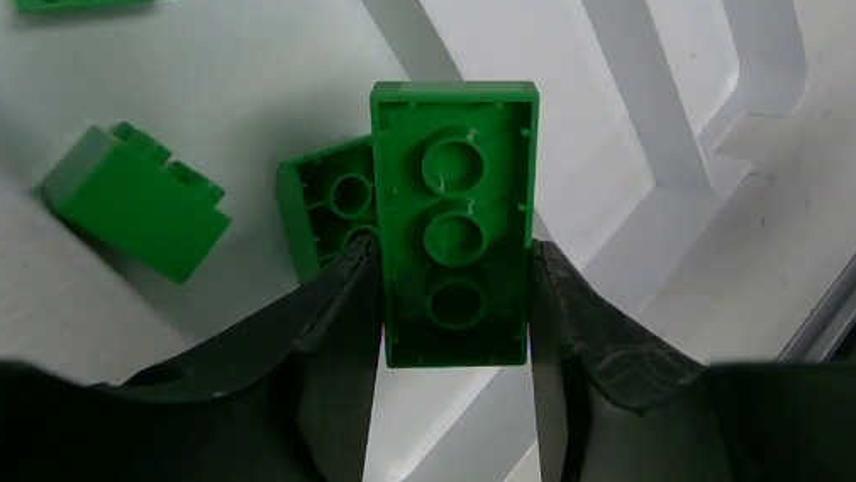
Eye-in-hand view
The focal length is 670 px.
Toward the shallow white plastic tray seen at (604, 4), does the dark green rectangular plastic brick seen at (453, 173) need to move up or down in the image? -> up
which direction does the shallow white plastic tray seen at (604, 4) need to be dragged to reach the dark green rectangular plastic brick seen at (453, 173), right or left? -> left
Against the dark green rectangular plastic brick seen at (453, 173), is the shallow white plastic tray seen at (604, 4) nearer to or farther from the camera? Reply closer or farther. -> farther
